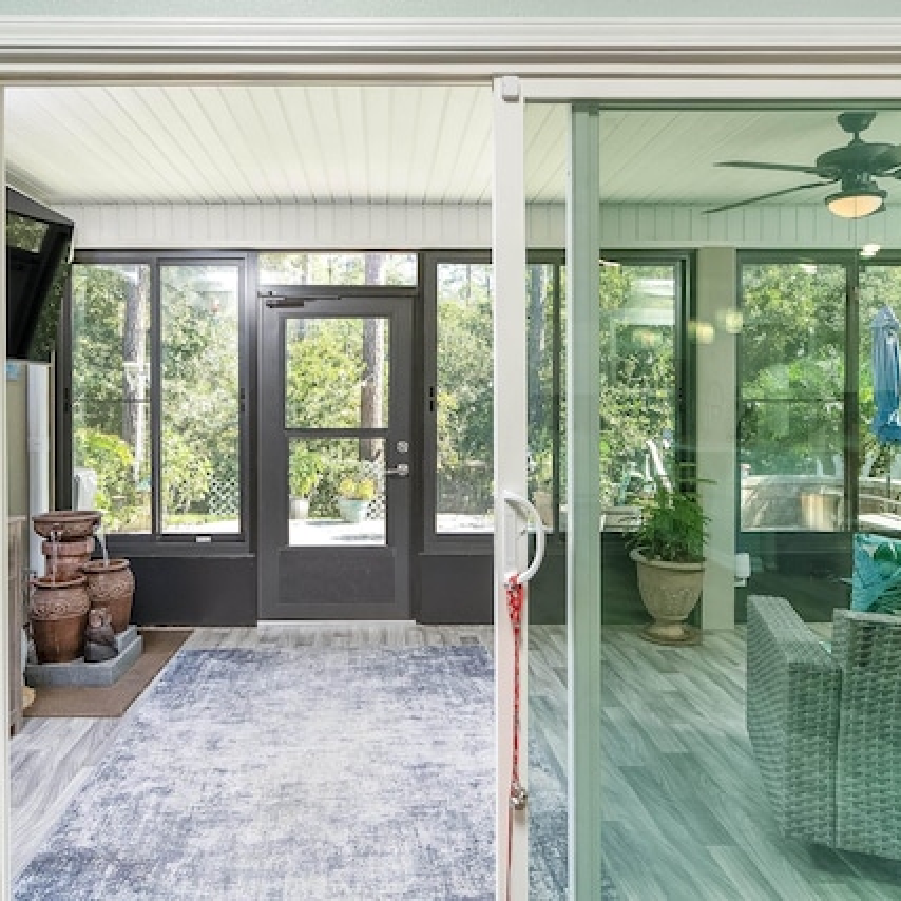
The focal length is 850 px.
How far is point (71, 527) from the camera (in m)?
4.31
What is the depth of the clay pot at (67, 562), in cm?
432.0
